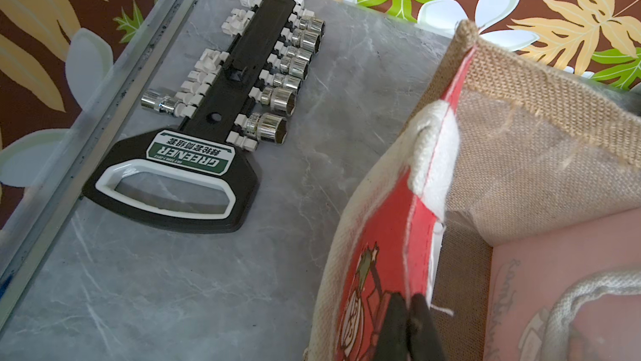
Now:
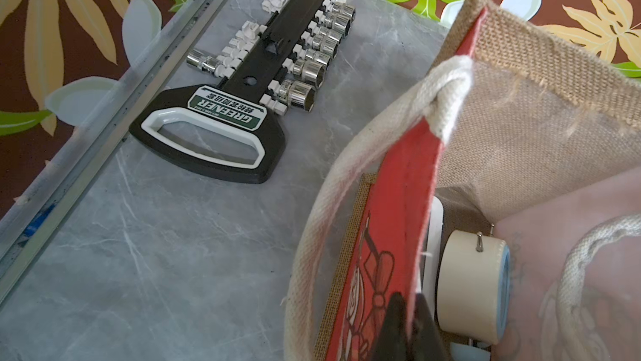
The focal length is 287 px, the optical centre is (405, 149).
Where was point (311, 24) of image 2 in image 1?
[278, 44]
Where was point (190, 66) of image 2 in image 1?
[146, 109]
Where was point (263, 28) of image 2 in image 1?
[224, 55]
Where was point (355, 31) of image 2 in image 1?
[327, 45]
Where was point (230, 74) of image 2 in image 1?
[191, 113]
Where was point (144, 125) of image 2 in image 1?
[99, 185]
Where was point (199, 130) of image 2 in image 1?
[163, 179]
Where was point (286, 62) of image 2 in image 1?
[253, 92]
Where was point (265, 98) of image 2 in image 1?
[233, 136]
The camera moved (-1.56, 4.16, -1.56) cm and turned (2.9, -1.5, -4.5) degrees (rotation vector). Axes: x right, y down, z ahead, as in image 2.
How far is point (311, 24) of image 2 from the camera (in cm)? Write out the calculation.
Same point in image 1: (278, 44)
Lens distortion: small, but non-square pixels can throw off triangulation
Estimated depth ≈ 38.9 cm
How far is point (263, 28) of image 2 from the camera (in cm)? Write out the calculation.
Same point in image 1: (224, 55)
Lens distortion: small, but non-square pixels can throw off triangulation
Estimated depth ≈ 36.3 cm
